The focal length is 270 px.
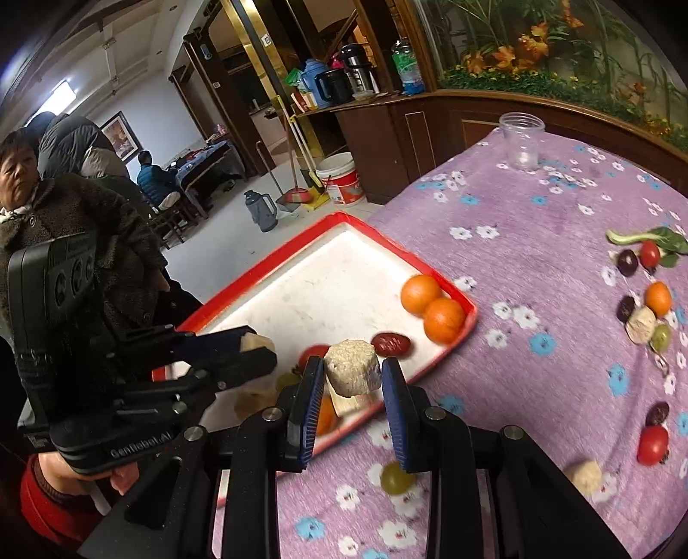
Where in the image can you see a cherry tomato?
(652, 445)

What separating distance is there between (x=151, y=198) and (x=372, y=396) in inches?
134.67

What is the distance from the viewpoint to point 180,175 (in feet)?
8.536

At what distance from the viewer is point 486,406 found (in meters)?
0.165

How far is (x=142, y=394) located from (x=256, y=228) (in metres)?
2.336

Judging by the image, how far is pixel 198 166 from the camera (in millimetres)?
2714

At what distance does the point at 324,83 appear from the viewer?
1160mm

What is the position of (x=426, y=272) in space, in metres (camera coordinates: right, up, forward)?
(0.066, 0.020, 0.225)

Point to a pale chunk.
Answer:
(585,475)

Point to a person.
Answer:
[64, 224]

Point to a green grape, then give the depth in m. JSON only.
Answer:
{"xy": [397, 477], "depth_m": 0.139}

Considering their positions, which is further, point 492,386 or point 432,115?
point 432,115

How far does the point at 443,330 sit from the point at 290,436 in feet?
0.469

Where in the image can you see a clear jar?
(521, 140)

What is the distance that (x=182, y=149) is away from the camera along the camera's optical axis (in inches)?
134.68

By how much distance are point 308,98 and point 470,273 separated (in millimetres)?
1775

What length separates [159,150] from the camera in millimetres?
3125

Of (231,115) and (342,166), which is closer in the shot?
(342,166)

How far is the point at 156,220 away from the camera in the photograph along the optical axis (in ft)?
8.515

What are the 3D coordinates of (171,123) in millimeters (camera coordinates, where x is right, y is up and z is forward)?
(-3078, 2951, 3021)

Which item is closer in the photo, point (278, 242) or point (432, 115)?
point (432, 115)

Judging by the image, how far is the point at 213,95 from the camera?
2280 millimetres

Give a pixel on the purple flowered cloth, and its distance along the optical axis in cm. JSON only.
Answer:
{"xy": [537, 241], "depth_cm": 23.4}
